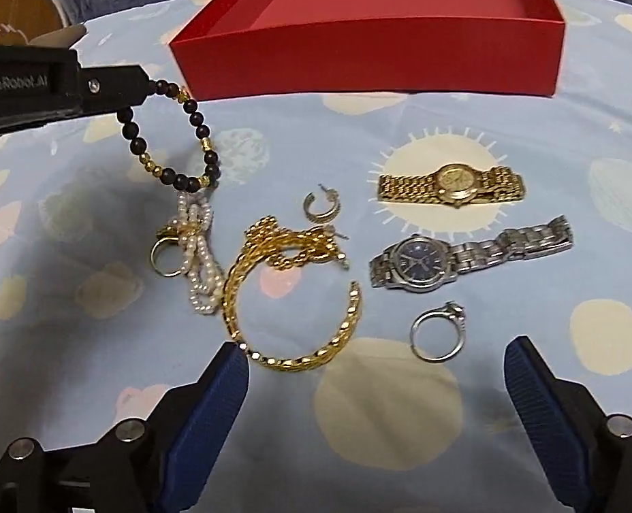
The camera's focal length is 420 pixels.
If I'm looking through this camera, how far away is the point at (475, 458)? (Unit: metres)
0.121 m
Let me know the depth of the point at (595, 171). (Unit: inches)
6.7 in
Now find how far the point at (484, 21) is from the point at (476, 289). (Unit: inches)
5.4 in
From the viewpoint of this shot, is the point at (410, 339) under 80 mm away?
No
